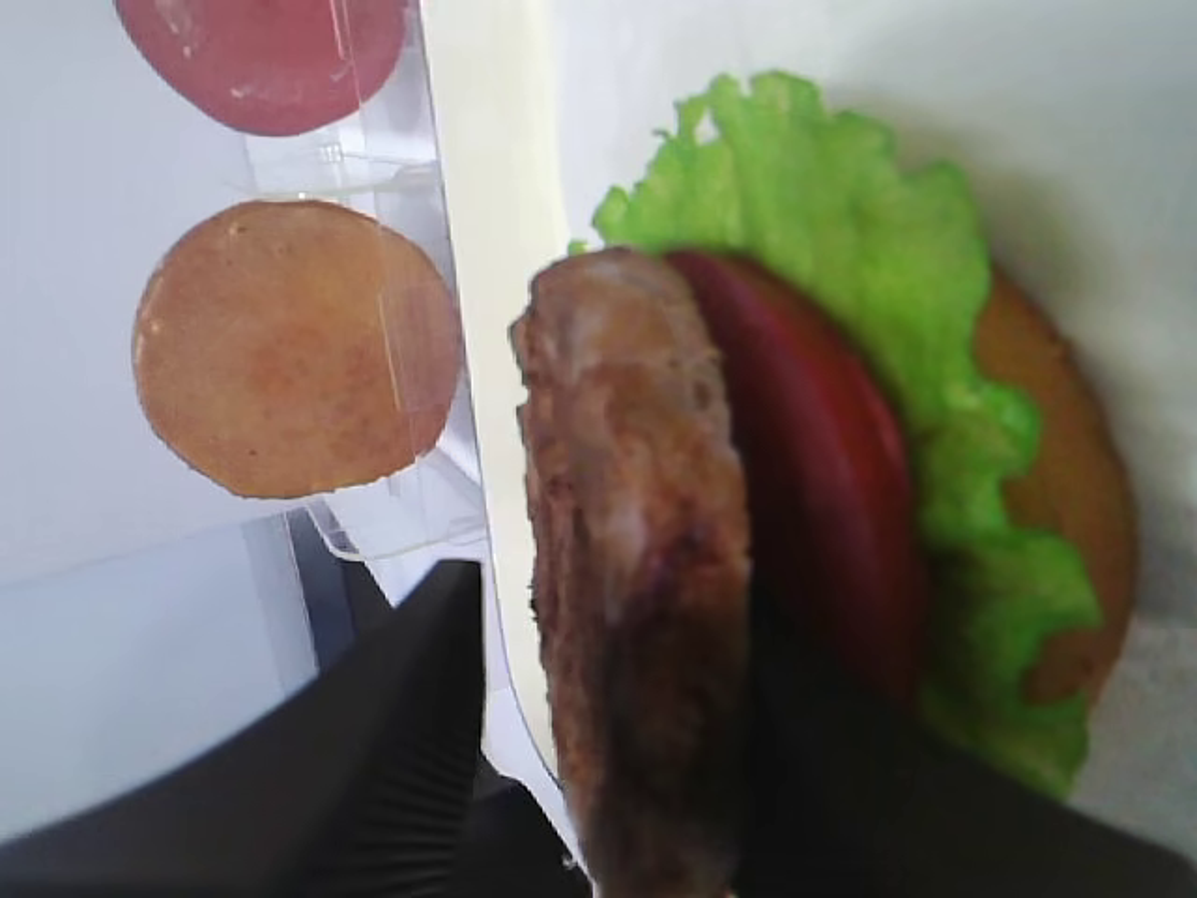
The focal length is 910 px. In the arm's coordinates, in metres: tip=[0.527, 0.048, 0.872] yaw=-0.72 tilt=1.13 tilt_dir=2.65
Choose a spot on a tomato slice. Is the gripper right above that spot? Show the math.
Tomato slice: pixel (823, 485)
Where the gripper would land: (884, 510)
Error right in the picture ≈ 0.017 m, after correcting for the viewing angle (in raw pixels, the point is left of the landing spot)
Error up in the picture ≈ 0.026 m
Picture right, in the arm's axes = (cos(yaw), sin(yaw)) = (cos(-0.72), sin(-0.72)) = (0.752, -0.659)
Picture up, in the arm's axes = (-sin(yaw), cos(yaw)) = (0.659, 0.752)
Move = error right × picture right + error up × picture up = 0.017 × (0.752, -0.659) + 0.026 × (0.659, 0.752) = (0.030, 0.008) m
Goal = tip + move = (0.527, 0.048) + (0.030, 0.008) = (0.557, 0.056) m
Distance to move = √(0.030² + 0.008²) = 0.031 m
Lined up (within 0.02 m)? 0.031 ≥ 0.02, so no
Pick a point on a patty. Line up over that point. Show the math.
Patty: pixel (629, 543)
Where the gripper would land: (884, 510)
Error right in the picture ≈ 0.018 m, after correcting for the viewing angle (in raw pixels, the point is left of the landing spot)
Error up in the picture ≈ 0.028 m, after correcting for the viewing angle (in raw pixels, the point is below the landing spot)
Picture right, in the arm's axes = (cos(yaw), sin(yaw)) = (cos(-0.72), sin(-0.72)) = (0.752, -0.659)
Picture up, in the arm's axes = (-sin(yaw), cos(yaw)) = (0.659, 0.752)
Move = error right × picture right + error up × picture up = 0.018 × (0.752, -0.659) + 0.028 × (0.659, 0.752) = (0.032, 0.009) m
Goal = tip + move = (0.527, 0.048) + (0.032, 0.009) = (0.559, 0.057) m
Distance to move = √(0.032² + 0.009²) = 0.033 m
Lined up before the move (within 0.02 m)? 0.033 ≥ 0.02, so no
